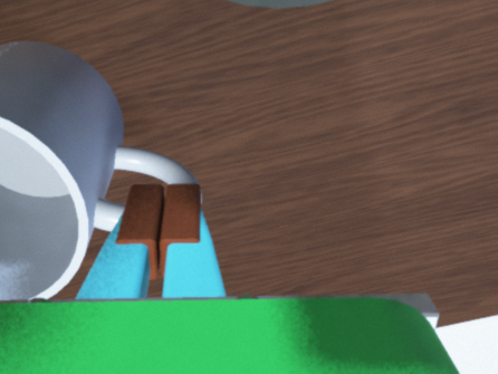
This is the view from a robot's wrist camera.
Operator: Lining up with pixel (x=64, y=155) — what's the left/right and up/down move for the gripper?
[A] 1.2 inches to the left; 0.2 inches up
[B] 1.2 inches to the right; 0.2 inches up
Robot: A
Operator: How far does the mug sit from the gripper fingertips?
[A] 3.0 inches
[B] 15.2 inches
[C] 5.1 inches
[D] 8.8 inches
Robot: C
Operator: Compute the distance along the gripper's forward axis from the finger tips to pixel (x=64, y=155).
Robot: 0.8 inches
